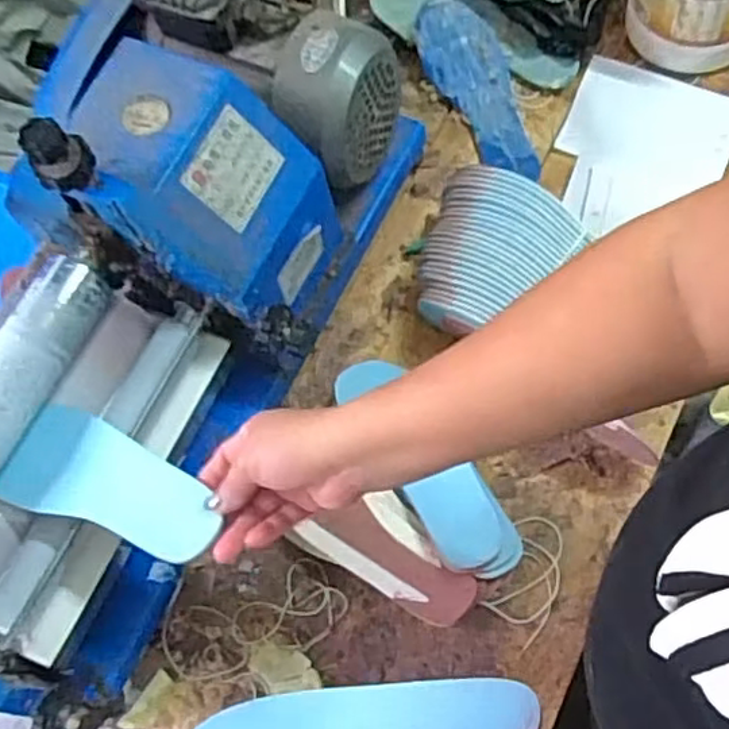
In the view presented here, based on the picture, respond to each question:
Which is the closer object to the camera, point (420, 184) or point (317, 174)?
point (317, 174)

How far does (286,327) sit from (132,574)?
24.6 centimetres

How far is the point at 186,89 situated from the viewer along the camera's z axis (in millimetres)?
694

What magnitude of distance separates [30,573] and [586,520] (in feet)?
1.50

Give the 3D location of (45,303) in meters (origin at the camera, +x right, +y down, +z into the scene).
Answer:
(-0.228, -0.036, 0.646)

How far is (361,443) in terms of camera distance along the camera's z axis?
484 millimetres

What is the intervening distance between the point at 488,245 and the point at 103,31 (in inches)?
14.49

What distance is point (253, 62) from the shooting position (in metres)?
0.77

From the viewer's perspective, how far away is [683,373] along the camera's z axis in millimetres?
388

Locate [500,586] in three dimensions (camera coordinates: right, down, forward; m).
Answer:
(0.121, 0.198, 0.678)

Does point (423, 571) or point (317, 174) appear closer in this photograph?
point (423, 571)

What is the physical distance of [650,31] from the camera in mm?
893

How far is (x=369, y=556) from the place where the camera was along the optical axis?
2.233ft

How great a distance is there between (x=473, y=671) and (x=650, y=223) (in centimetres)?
42.7

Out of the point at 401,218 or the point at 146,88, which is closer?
the point at 146,88

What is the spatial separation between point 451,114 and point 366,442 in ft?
1.83

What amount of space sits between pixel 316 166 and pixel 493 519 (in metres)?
0.34

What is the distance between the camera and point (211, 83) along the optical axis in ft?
2.27

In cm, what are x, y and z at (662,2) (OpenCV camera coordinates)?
(30.3, -35.2, 84.6)

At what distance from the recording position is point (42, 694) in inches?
22.90

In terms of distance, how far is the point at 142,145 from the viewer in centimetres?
67.1

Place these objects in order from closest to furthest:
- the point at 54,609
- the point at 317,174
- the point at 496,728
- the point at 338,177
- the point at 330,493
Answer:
1. the point at 496,728
2. the point at 330,493
3. the point at 54,609
4. the point at 317,174
5. the point at 338,177

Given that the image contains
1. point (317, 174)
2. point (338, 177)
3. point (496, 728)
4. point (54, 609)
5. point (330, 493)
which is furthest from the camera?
point (338, 177)
